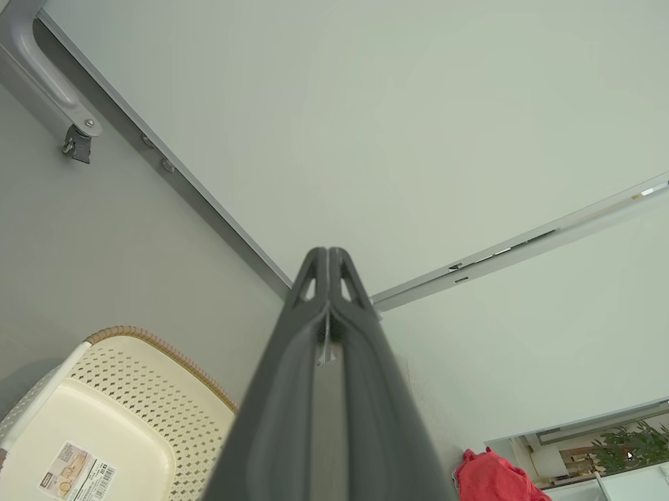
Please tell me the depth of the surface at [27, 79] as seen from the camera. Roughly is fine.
The depth is 55 centimetres.

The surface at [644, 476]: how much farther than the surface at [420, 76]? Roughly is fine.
Something like 212 centimetres.

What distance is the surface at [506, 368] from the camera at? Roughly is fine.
I'd say 116 centimetres.

